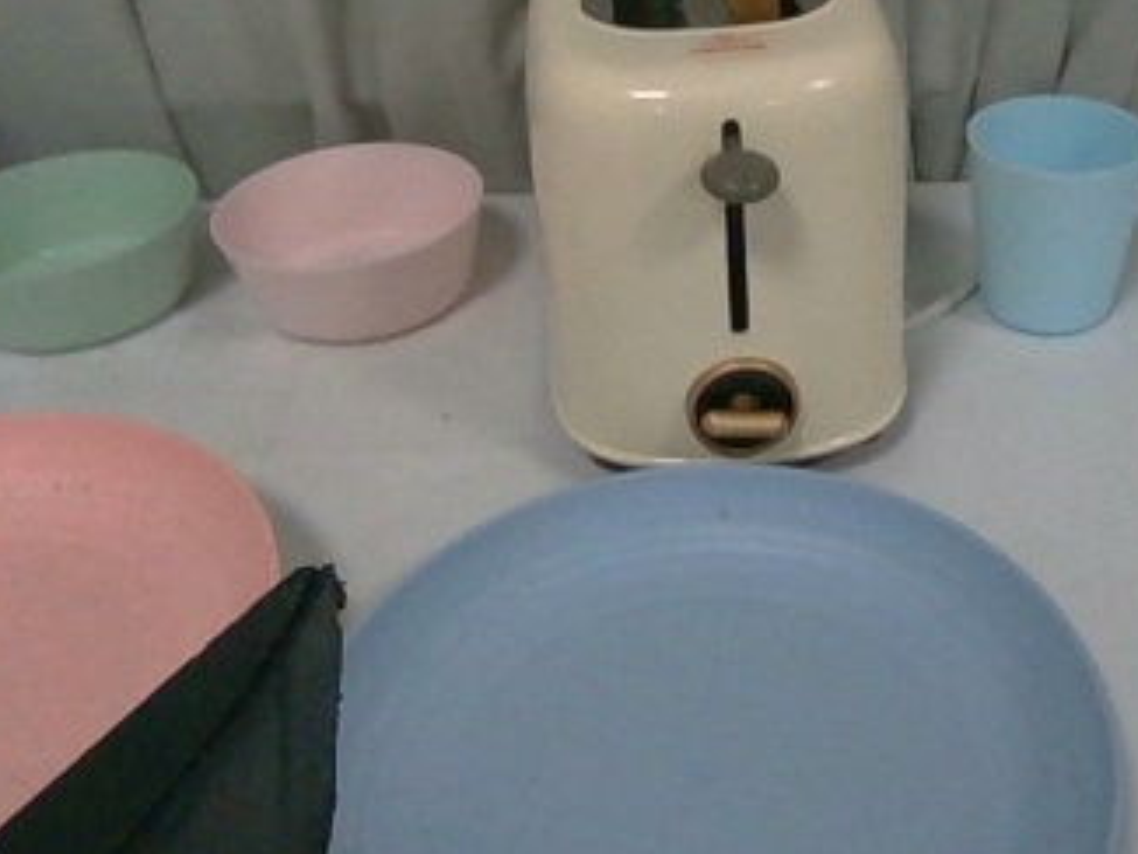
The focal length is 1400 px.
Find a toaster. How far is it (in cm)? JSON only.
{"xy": [719, 166], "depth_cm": 43.7}
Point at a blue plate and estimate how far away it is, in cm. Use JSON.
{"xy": [726, 771], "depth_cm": 40.2}
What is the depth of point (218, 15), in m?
0.662
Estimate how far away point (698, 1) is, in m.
0.525
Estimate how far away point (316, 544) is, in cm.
50.3
